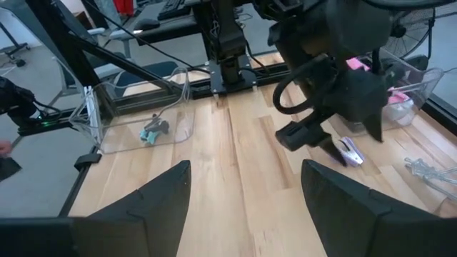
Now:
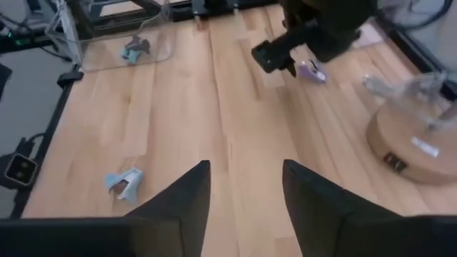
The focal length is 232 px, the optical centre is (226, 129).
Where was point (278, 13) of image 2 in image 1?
[298, 89]
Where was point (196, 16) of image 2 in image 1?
[215, 94]
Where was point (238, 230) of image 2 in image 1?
out of view
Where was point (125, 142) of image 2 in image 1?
hidden
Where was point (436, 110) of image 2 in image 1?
out of view
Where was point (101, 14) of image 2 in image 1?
[123, 95]
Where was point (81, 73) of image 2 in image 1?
[99, 155]
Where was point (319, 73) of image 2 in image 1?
[353, 155]
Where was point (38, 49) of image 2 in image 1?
[65, 128]
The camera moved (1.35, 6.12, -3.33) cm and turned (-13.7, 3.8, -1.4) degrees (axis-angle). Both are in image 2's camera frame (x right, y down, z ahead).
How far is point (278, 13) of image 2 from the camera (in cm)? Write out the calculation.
In image 1: (298, 89)
Lens distortion: small
Corrected for the turn = (298, 89) rotated by (13.7, -3.8, 1.4) degrees = (288, 31)
Parallax in y = 31 - 13 = 18 px
Pixels from centre = 31 - 129 = -98 px
Depth = (focal length * move down - pixels from centre * move ahead) / parallax = (232 * 6.12 - (-98) * (-3.33)) / 18 = (1419.84 - 326.34) / 18 = 1093.5 / 18 = 60.8 cm
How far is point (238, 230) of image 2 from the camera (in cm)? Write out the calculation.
In image 1: out of view, so can't triangulate
Estimated depth ≈ 31.5 cm
